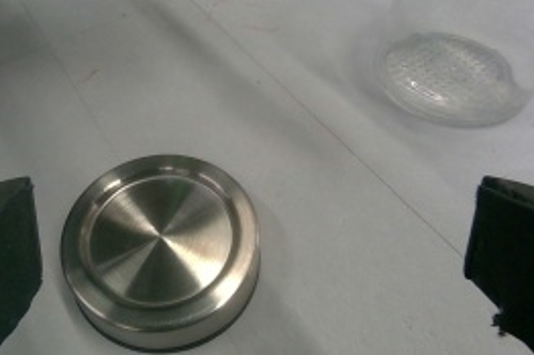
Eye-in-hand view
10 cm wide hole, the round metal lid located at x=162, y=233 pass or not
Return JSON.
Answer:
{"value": true}
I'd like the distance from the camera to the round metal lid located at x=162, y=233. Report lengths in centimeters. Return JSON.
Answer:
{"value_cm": 16.0}
